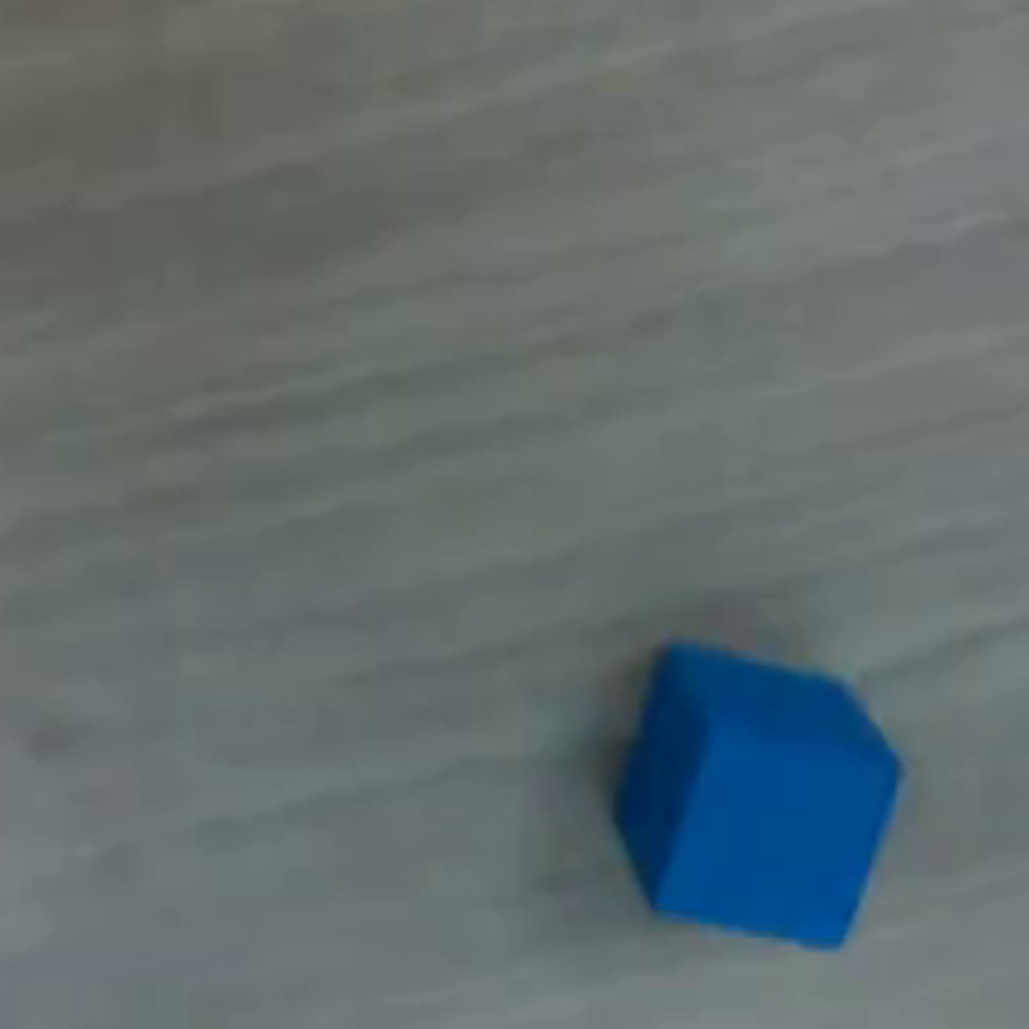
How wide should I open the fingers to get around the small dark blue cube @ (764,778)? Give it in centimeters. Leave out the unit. 3.3
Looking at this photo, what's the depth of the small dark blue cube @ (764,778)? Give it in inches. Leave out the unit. 10.1
